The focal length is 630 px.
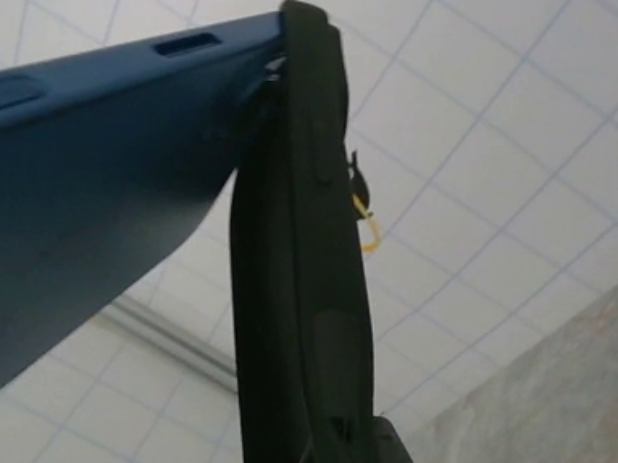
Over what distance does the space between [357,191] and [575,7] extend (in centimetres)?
25.3

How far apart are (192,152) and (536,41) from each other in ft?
1.36

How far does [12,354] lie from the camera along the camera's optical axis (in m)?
0.10

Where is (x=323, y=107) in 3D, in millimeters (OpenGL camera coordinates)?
(3, 21, -109)

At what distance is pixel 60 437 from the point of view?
72.7cm

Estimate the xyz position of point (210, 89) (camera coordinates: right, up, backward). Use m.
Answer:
(-0.017, 0.024, -0.109)

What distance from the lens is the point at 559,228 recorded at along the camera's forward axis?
0.55m

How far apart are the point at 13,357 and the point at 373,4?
0.44 metres

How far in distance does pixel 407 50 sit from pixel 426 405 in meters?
0.45

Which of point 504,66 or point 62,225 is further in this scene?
point 504,66

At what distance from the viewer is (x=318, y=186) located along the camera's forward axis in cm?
9.6

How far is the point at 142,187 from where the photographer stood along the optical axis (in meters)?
0.11

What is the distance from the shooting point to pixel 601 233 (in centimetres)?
54.2

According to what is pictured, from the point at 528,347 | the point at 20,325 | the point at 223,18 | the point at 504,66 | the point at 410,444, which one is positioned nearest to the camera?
the point at 20,325

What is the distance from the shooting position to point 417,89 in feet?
1.71

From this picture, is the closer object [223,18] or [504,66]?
[504,66]

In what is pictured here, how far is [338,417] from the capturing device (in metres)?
0.08

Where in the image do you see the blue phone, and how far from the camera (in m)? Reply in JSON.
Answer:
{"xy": [15, 207], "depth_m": 0.078}
